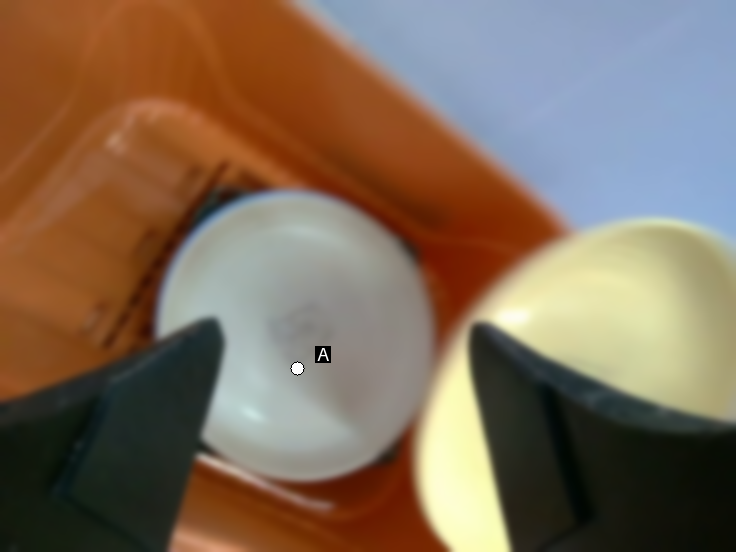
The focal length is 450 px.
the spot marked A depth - 12.4 in
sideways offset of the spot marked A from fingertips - 1.5 in to the left
